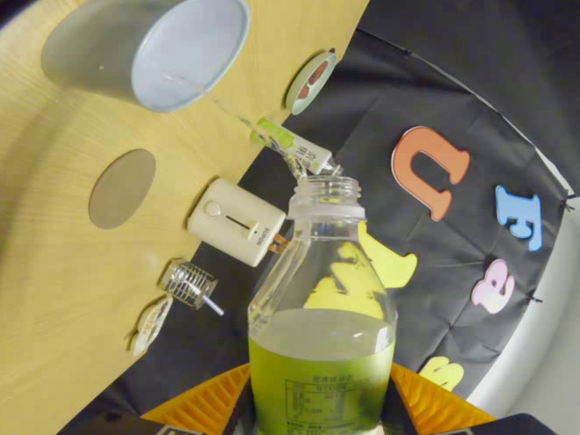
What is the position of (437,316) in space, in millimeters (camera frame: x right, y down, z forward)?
(548, 419, 895)

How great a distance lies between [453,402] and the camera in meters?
0.072

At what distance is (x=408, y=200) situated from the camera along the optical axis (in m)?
0.905

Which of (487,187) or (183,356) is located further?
(487,187)

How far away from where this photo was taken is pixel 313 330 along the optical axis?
8.9 centimetres

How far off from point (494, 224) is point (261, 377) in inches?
47.12

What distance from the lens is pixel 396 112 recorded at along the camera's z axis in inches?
35.60

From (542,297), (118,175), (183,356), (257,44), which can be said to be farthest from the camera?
(542,297)

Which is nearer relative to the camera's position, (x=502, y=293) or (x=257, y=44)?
(x=257, y=44)

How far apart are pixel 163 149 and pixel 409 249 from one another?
83.3 cm

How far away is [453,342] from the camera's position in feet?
2.927

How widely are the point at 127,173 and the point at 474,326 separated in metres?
1.271

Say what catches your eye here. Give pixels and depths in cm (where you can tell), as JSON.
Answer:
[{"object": "green label", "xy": [322, 415], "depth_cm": 7.9}, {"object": "light wooden table", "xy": [8, 279]}, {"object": "flat round brown coaster", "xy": [121, 188], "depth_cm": 29.7}, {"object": "small green-and-white packet", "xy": [291, 144], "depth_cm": 58.6}, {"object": "pale blue-grey ceramic mug", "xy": [148, 47]}, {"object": "small round disc", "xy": [309, 80]}]

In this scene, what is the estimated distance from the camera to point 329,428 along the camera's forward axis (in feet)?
0.255

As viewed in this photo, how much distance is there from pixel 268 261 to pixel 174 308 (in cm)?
35.1

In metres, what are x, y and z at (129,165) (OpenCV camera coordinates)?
(-0.188, -0.075, 0.288)

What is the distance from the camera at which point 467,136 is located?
934 mm

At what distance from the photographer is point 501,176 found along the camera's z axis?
3.123 ft
